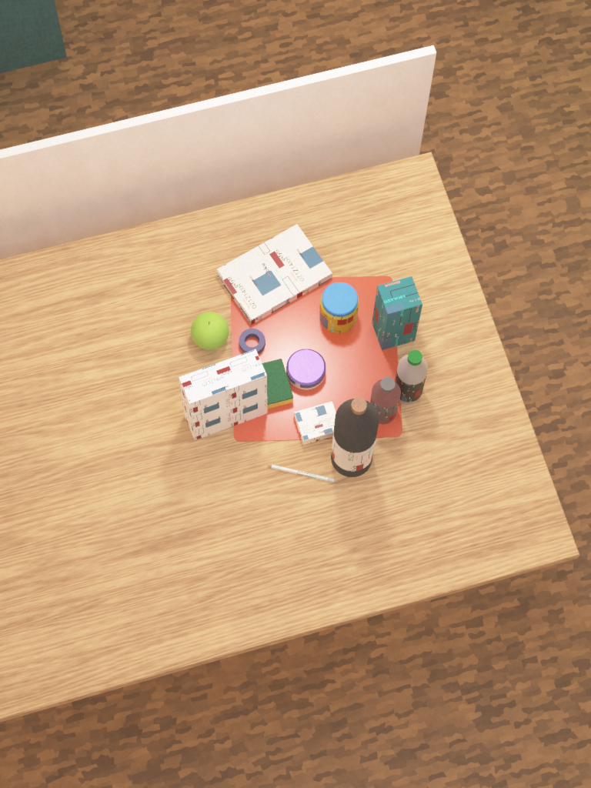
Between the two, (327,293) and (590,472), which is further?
(590,472)

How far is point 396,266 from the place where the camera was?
346.0 cm

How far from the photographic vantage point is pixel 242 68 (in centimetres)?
454.0

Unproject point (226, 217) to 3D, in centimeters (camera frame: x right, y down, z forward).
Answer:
(-15.5, -39.9, 350.0)

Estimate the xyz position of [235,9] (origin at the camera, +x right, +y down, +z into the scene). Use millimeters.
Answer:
(-177, -1144, 4615)

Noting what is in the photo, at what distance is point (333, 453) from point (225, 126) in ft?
2.484

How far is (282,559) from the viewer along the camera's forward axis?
10.528 feet

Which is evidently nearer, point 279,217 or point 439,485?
point 439,485

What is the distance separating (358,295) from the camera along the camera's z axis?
3.430m

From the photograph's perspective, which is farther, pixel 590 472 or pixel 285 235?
pixel 590 472

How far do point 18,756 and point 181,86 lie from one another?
76.79 inches

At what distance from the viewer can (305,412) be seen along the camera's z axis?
3298mm

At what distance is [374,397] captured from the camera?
3220 mm

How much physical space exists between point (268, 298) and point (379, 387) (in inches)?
14.20

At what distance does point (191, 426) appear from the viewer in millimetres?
3237

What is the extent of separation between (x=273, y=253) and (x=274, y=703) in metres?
1.162

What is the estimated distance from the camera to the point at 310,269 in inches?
134.78

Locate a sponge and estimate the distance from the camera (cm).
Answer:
(277, 384), 331.8 cm
